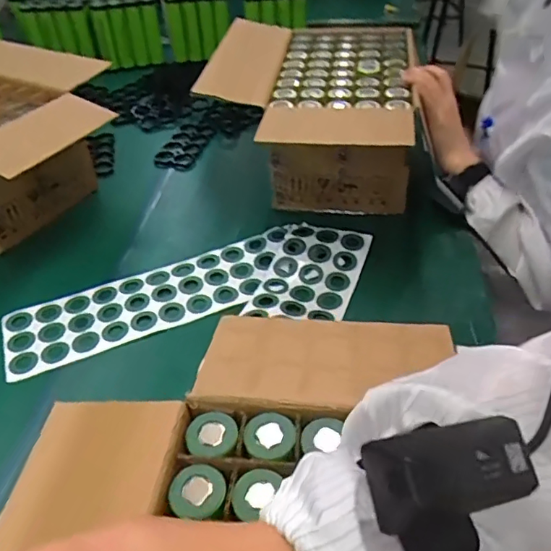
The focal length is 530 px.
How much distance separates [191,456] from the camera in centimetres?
32.4

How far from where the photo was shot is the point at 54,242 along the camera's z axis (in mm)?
784

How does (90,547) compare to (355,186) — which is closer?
(90,547)

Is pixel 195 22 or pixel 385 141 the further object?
pixel 195 22

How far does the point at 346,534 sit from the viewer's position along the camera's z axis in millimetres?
196

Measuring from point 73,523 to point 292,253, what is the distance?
0.428 m

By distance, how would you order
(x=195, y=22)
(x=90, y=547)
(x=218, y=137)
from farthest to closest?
(x=195, y=22) → (x=218, y=137) → (x=90, y=547)

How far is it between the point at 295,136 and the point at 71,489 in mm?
412

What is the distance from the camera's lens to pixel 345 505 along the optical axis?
20.1cm

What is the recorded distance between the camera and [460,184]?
0.701m

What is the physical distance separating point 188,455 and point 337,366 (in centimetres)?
11.9

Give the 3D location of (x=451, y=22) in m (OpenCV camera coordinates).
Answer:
(0.695, -0.997, 2.094)

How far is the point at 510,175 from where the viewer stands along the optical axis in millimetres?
649

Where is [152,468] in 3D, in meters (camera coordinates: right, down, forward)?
(-0.074, 0.117, 0.320)

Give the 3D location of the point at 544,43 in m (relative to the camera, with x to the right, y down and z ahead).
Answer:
(0.329, -0.284, 0.649)

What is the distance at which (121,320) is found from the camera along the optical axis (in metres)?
0.612

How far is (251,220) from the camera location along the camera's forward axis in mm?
838

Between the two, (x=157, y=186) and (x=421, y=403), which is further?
(x=157, y=186)

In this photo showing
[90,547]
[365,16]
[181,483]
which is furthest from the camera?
[365,16]

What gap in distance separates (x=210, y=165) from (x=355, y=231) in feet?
0.990

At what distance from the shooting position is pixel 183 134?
0.894 metres

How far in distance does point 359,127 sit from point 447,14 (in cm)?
175.6

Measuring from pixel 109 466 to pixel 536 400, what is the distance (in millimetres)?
246
